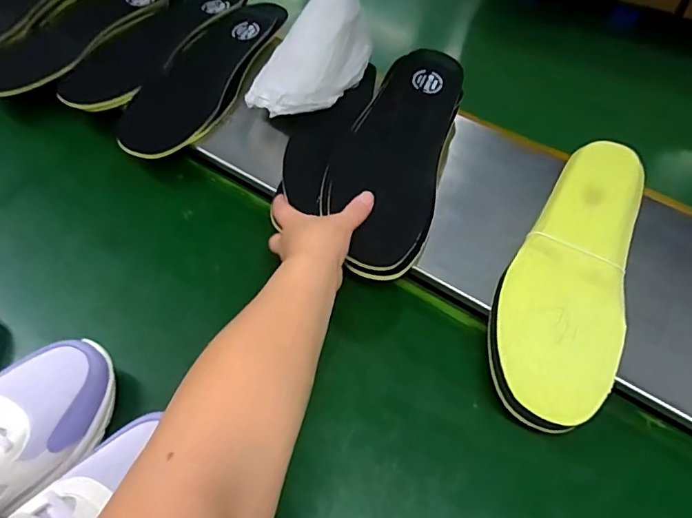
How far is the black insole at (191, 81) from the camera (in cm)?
64.6
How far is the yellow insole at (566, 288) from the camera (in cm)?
46.5
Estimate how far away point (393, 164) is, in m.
0.510
